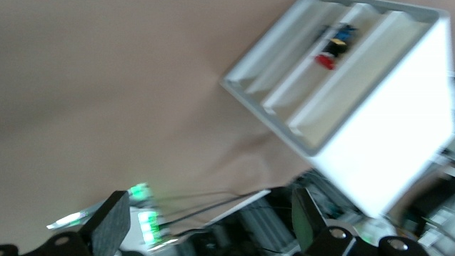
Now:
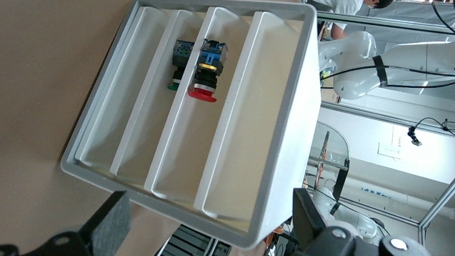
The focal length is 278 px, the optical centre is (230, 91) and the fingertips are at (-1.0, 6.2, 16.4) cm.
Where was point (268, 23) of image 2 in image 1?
[401, 22]
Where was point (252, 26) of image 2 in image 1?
[383, 20]
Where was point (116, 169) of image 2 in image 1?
[248, 91]
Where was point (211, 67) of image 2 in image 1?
[337, 41]
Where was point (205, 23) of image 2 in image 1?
[347, 12]
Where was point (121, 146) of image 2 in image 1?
[258, 79]
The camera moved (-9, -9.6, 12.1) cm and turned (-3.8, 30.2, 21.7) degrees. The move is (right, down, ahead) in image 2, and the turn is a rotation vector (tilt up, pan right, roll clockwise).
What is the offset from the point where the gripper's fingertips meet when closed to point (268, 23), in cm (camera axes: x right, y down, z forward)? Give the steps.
In image 1: (401, 22)
Lens distortion: small
With the camera's turn undone = (401, 22) rotated by (3.8, -30.2, -21.7) degrees = (206, -14)
Shift in x = 206 - 268 = -62 px
Pixels from centre = 206 - 230 = -24 px
Depth = (focal length * move right - pixels from centre * move ahead) / shift = (278 * (-9) - (-24) * 12.1) / (-62) = (-2502 - (-290.4)) / (-62) = -2211.6 / (-62) = 35.7 cm
Right of the camera: about 5.0 cm
Down from the camera: about -8.6 cm
Offset = (right, down, depth) - fingertips = (5.0, -8.6, 35.7) - (-1.0, 6.2, 16.4) = (6.0, -14.8, 19.3) cm
Is that point where the fingertips would close? no
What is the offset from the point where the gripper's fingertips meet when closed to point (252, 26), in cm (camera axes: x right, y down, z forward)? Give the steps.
In image 1: (383, 20)
Lens distortion: small
With the camera's turn undone = (383, 20) rotated by (3.8, -30.2, -21.7) degrees = (192, -13)
Shift in x = 192 - 252 = -60 px
Pixels from centre = 192 - 230 = -38 px
Depth = (focal length * move right - pixels from centre * move ahead) / shift = (278 * (-9) - (-38) * 12.1) / (-60) = (-2502 - (-459.8)) / (-60) = -2042.2 / (-60) = 34.0 cm
Right of the camera = (x - centre x) * depth / focal length = (252 - 230) * 34.0 / 278 = 2.7 cm
Down from the camera = (y - centre y) * depth / focal length = (26 - 91) * 34.0 / 278 = -7.9 cm
Offset = (right, down, depth) - fingertips = (2.7, -7.9, 34.0) - (-1.0, 6.2, 16.4) = (3.7, -14.1, 17.6) cm
Is that point where the fingertips would close? no
